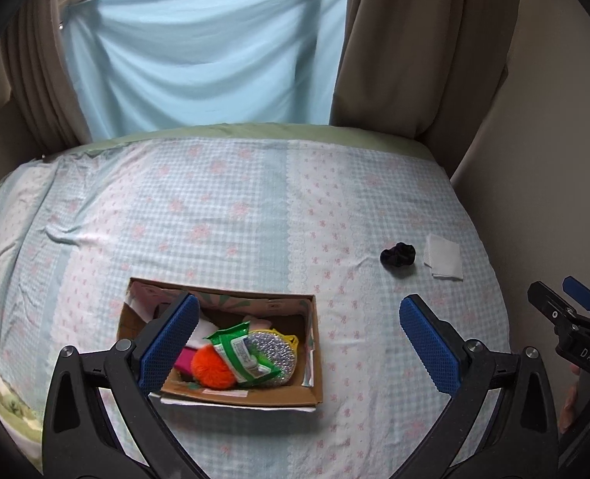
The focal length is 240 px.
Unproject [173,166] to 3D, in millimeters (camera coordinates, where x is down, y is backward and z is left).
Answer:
(-223, -651, 380)

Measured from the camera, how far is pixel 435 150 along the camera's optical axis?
0.789 metres

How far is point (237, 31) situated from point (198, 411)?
3.711ft

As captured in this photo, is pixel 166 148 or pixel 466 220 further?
pixel 166 148

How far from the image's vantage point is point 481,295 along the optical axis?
0.451 meters

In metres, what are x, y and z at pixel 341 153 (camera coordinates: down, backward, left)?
(-0.278, -0.724, -0.149)

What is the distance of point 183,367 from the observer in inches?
12.42

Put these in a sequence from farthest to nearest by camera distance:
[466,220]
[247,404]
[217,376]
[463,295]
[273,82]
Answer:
[273,82] > [466,220] > [463,295] > [217,376] > [247,404]

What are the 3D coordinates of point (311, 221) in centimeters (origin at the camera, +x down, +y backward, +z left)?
(-4.3, -56.3, -3.8)

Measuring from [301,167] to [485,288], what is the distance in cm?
61.9

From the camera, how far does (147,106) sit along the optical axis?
32.56 inches

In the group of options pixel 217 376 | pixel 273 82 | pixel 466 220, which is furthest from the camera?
pixel 273 82

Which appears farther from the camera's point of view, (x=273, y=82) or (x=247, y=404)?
(x=273, y=82)

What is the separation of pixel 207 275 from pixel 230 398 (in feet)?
0.862

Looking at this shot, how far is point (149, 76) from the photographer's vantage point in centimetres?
71.2

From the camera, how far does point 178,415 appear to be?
0.972 feet

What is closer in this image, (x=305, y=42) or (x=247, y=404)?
(x=247, y=404)

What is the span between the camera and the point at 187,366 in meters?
0.317

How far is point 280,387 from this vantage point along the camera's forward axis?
337 millimetres

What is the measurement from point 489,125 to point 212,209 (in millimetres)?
990

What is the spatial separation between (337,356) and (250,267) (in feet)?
0.815

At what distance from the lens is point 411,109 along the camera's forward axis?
66.8 centimetres

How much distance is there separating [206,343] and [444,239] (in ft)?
1.995
